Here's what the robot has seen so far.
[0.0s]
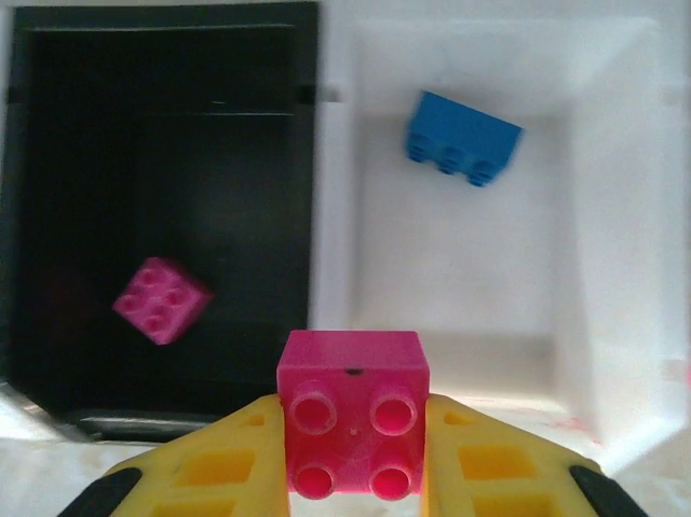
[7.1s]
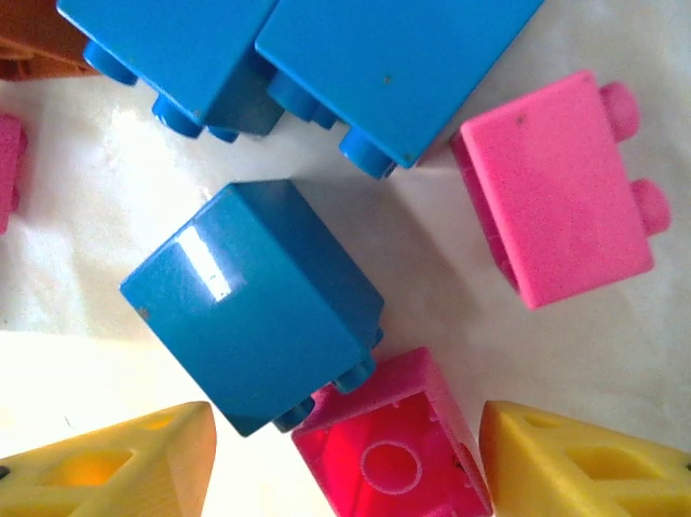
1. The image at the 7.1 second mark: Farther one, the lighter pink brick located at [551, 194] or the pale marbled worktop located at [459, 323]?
the pale marbled worktop
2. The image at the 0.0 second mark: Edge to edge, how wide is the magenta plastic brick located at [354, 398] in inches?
1.1 in
